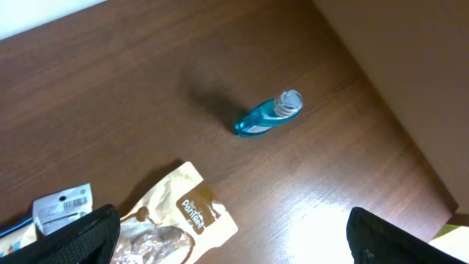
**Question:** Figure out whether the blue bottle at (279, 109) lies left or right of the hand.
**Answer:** right

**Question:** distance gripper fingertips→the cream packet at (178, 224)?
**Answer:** 13 in

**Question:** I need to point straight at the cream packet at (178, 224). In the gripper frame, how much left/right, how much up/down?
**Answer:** left: 4 in, down: 9 in

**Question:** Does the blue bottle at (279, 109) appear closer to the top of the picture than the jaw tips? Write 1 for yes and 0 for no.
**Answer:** 1

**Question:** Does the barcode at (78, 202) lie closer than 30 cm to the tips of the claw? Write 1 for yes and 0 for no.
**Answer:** 0

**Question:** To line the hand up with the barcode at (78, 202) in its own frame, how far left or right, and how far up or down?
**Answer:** left: 10 in, down: 7 in

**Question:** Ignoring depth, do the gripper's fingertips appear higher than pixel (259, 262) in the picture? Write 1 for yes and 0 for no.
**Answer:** 1

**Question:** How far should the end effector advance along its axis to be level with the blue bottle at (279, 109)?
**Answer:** 10 in

